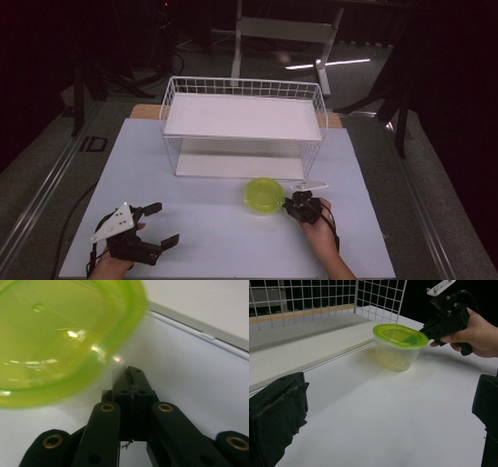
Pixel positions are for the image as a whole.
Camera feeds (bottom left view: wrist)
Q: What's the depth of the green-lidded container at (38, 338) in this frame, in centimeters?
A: around 14.7 centimeters
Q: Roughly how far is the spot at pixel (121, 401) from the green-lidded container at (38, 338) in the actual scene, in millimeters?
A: around 111 millimeters
